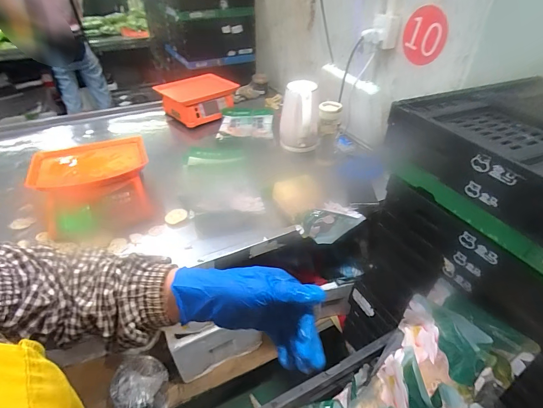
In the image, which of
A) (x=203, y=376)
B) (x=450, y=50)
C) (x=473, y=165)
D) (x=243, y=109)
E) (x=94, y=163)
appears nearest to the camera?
(x=473, y=165)

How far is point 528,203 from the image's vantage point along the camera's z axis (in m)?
0.377

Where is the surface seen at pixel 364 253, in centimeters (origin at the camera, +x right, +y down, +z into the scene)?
(34.4, 18.1, 116.5)

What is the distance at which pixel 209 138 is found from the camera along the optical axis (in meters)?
1.342

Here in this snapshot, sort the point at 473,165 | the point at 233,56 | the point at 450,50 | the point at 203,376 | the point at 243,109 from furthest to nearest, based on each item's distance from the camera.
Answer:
the point at 233,56
the point at 243,109
the point at 203,376
the point at 450,50
the point at 473,165

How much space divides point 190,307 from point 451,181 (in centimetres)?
39.9

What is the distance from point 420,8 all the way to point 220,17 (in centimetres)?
161.2

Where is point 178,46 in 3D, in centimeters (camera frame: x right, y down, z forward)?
(-67.7, -114.9, 231.7)

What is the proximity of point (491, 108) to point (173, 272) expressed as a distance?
0.574 meters

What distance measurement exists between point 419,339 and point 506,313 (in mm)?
131

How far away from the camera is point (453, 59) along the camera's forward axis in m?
0.847

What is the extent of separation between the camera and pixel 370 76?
3.581 ft

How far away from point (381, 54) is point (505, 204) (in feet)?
2.643

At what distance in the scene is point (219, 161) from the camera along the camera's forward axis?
1117 millimetres

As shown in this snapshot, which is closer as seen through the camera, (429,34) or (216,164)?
(429,34)

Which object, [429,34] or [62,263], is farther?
[429,34]

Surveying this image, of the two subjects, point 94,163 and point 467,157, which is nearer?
point 467,157

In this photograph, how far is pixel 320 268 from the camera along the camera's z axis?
116.1 centimetres

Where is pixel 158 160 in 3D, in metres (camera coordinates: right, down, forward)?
(-0.445, -0.173, 1.249)

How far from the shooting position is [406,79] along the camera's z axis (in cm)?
96.7

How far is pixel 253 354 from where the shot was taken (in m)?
1.141

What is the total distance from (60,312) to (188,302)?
138 millimetres

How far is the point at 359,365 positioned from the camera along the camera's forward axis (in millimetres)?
572
